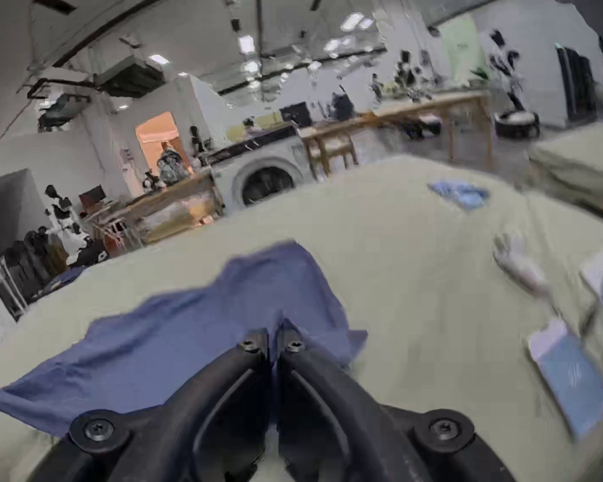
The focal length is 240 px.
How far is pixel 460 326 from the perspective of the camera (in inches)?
10.58

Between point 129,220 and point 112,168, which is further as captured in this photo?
point 112,168

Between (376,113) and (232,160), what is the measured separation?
976 mm

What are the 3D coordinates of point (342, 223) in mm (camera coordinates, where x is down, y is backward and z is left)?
(-43, -622, -106)

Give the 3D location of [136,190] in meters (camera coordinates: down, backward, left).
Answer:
(-1.271, -5.210, 4.220)

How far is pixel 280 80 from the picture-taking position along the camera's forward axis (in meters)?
6.96

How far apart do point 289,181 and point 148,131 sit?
592.0cm

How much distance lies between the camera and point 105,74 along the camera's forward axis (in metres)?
3.17

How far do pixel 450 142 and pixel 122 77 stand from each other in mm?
6060

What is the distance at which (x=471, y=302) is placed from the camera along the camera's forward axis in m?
0.29

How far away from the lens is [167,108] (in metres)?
5.00

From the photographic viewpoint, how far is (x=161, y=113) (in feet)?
16.48

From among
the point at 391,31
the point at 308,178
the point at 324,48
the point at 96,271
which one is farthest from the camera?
the point at 324,48

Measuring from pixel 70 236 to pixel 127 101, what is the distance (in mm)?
4313

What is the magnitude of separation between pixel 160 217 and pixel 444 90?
15.540ft

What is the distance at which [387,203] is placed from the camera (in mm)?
643

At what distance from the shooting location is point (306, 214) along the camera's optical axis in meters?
0.75

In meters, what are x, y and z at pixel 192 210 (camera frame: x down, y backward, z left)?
(-0.266, -1.979, 0.957)

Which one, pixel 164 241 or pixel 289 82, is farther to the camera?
pixel 289 82

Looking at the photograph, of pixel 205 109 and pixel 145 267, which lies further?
pixel 205 109

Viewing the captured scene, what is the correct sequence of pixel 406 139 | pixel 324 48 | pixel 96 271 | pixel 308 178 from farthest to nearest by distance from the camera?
pixel 324 48
pixel 406 139
pixel 308 178
pixel 96 271

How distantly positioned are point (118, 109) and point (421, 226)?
293.22 inches

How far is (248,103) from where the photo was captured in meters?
7.12
